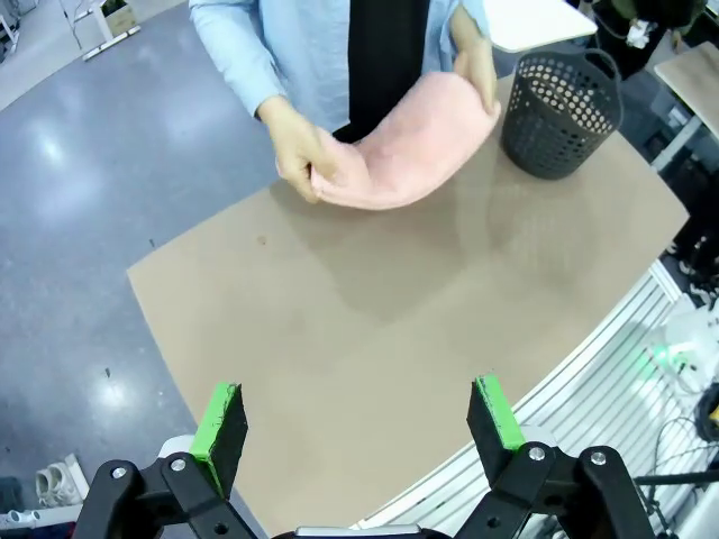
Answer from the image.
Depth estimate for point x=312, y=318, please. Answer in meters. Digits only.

0.679

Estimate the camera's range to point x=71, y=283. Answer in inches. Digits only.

63.2

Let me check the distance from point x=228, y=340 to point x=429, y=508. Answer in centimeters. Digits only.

49.8

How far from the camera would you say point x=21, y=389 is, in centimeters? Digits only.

138.3

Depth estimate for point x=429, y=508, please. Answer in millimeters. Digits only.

698

